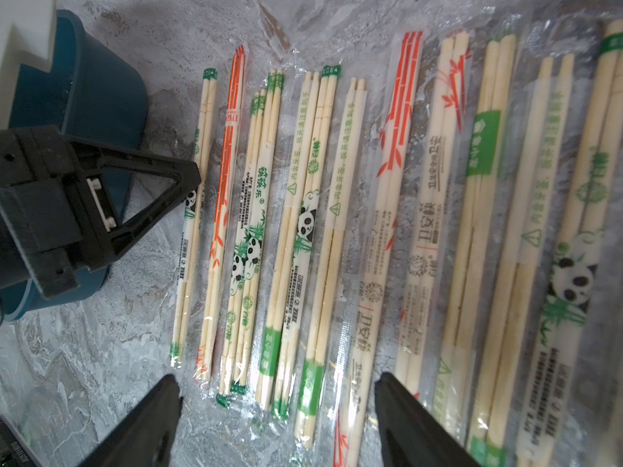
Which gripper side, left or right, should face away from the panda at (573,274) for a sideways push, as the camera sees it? left
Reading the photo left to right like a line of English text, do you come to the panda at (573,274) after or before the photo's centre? after
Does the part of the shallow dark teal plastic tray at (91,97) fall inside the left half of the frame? yes
